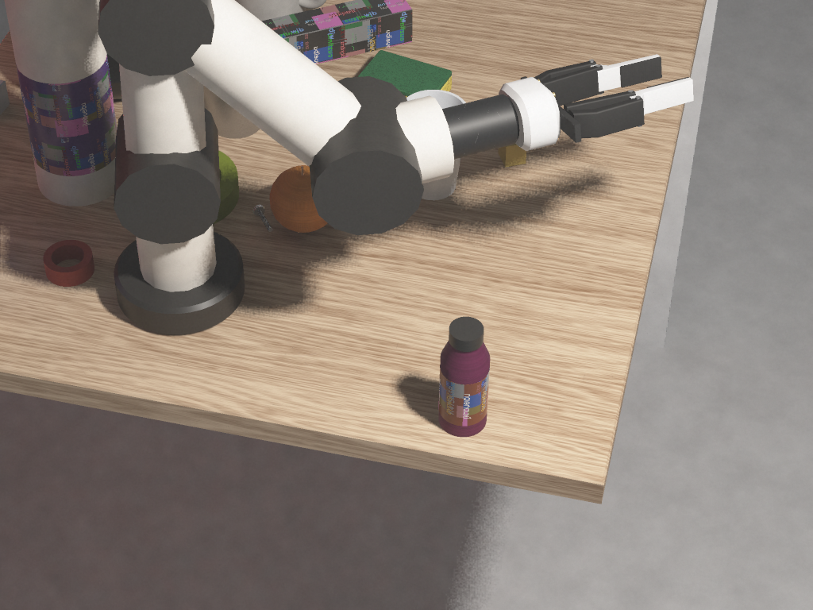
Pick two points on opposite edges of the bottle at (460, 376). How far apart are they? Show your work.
Real size ≈ 4.2 cm
Endpoints: (440, 376), (488, 377)
Apparent size = sqrt((488 - 440)^2 + (377 - 376)^2) = 48 px
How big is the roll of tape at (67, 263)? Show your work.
Real size ≈ 4.7 cm
Endpoints: (44, 267), (93, 259)
Apparent size = sqrt((93 - 44)^2 + (267 - 259)^2) = 50 px
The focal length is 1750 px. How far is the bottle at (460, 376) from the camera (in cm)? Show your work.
Depth = focal length * real size / apparent size = 1750 * 4.2 / 48 = 153.1 cm
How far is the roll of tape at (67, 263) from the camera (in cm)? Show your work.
Depth = focal length * real size / apparent size = 1750 * 4.7 / 50 = 164.5 cm
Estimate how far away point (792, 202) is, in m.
2.947
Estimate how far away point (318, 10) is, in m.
1.955
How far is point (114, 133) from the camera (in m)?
1.763
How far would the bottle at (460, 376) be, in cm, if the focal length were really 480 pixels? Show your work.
Depth = focal length * real size / apparent size = 480 * 4.2 / 48 = 42.0 cm
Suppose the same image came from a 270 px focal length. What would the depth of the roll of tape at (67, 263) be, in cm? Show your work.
Depth = focal length * real size / apparent size = 270 * 4.7 / 50 = 25.4 cm
